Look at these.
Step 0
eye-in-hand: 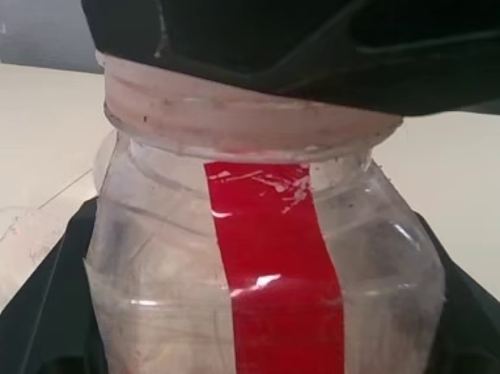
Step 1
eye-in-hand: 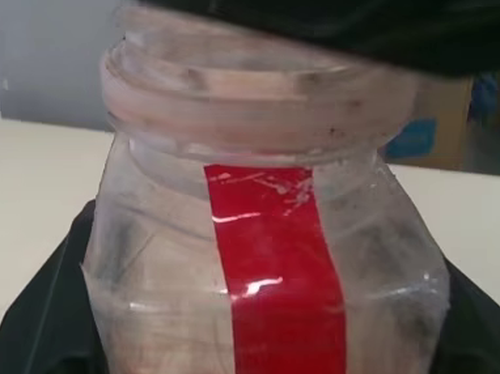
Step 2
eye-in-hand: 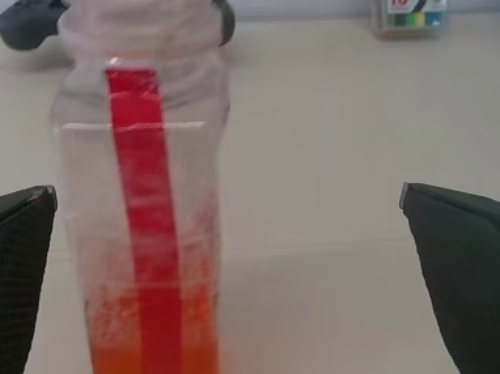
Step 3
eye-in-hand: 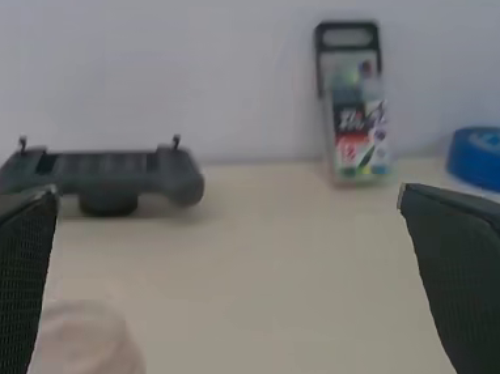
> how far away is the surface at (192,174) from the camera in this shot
The surface at (192,174) sits about 52.1 centimeters away.
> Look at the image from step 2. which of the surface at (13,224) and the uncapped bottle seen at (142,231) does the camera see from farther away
That's the uncapped bottle seen at (142,231).
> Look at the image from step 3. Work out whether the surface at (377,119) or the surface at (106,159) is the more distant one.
The surface at (377,119) lies farther out.
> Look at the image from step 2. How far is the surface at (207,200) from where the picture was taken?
About 14.1 centimeters.
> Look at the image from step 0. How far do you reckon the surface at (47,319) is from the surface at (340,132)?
roughly 4.1 centimeters
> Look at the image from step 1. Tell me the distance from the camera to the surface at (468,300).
Estimated at 7.0 centimeters.
